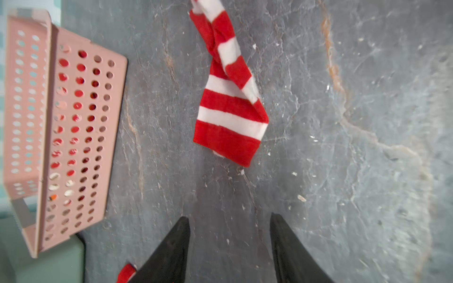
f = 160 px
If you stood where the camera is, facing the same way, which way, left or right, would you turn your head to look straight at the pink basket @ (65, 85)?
left
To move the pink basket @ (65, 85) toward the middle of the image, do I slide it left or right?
right
